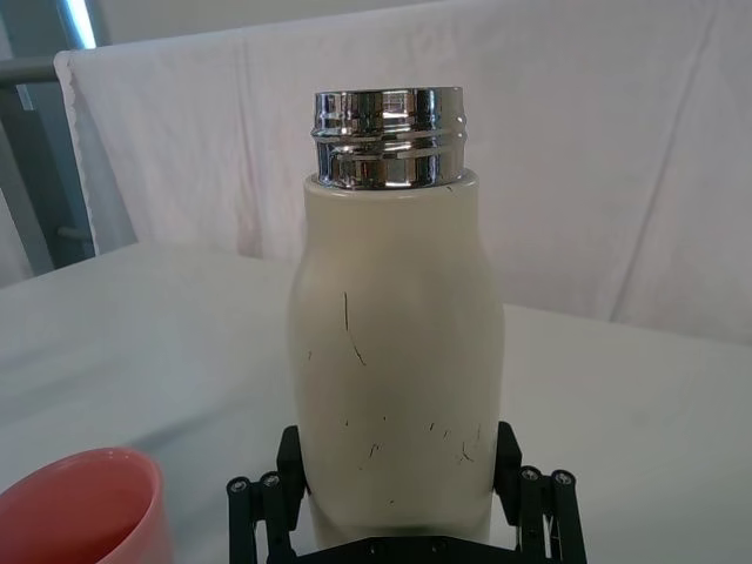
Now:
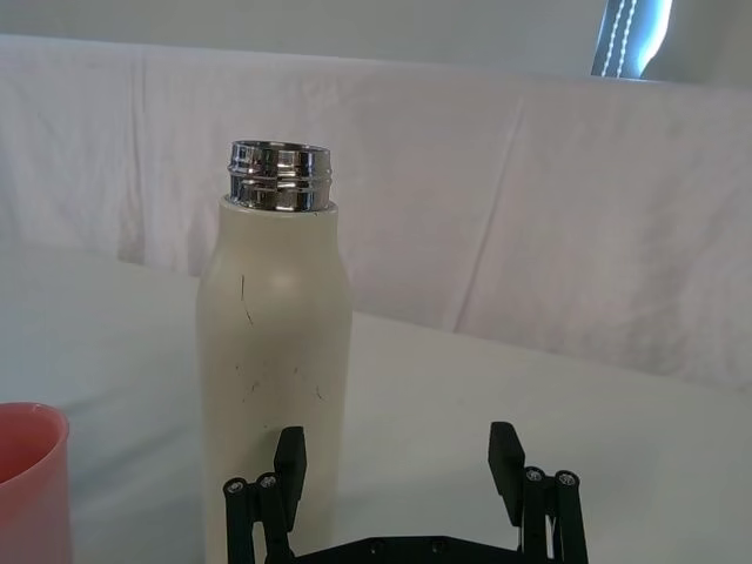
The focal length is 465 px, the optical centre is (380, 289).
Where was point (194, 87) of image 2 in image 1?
[296, 63]
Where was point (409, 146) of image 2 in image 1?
[546, 93]
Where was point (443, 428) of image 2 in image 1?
[621, 458]
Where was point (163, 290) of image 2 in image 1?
[280, 284]
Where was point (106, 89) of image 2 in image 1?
[213, 81]
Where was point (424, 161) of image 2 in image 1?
[567, 109]
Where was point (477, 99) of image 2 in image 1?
[640, 15]
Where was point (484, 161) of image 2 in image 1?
[651, 98]
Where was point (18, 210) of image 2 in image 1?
[151, 212]
